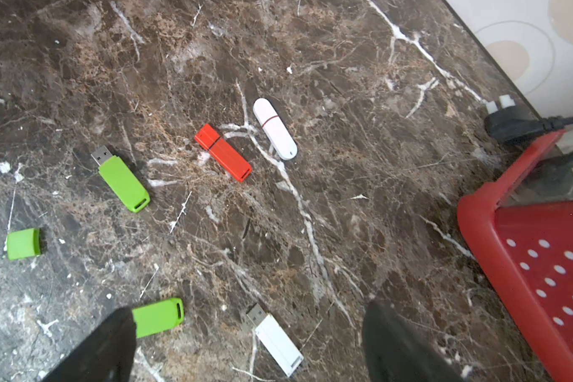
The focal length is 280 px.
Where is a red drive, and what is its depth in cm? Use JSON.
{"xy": [223, 152], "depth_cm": 24.3}
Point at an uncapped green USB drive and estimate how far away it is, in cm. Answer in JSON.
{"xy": [125, 180], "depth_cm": 21.9}
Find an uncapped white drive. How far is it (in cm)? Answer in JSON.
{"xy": [274, 340], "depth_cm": 21.9}
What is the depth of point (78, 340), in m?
0.197
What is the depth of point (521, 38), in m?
0.358
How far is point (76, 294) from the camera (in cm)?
20.3
